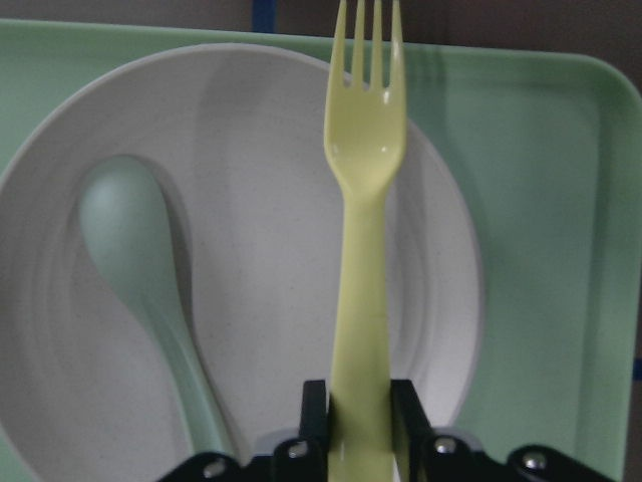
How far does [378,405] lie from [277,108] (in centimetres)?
12.5

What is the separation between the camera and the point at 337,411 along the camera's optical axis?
0.146 metres

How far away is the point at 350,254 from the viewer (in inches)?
6.12

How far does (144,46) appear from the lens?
201 millimetres

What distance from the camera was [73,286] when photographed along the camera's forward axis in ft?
0.656

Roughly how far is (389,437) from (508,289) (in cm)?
9.5

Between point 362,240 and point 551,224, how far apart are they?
102 mm

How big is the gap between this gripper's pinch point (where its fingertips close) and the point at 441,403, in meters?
0.044

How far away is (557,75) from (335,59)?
0.342ft

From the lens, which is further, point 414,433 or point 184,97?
point 184,97

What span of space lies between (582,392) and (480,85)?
0.466 ft

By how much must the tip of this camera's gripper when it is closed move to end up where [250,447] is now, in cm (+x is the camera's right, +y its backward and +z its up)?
(-4.3, -4.1, -3.1)

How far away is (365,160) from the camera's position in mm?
159

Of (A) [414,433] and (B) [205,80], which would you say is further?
(B) [205,80]

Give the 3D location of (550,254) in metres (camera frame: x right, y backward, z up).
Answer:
(0.101, -0.206, -0.005)

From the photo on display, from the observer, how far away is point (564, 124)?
20.5cm

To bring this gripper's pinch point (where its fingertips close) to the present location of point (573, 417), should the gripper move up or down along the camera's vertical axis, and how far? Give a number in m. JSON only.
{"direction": "down", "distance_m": 0.019}

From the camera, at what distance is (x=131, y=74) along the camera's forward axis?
17.7 cm

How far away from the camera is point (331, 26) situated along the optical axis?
0.203 metres

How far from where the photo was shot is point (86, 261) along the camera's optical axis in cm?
20.0

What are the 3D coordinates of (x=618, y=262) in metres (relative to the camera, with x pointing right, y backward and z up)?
(0.131, -0.205, -0.009)

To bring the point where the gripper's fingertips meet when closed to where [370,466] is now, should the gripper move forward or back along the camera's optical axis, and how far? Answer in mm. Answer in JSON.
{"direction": "back", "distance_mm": 21}

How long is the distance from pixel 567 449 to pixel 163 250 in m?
0.197

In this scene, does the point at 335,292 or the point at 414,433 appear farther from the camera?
the point at 335,292

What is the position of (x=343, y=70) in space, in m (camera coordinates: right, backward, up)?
(0.008, -0.165, 0.061)
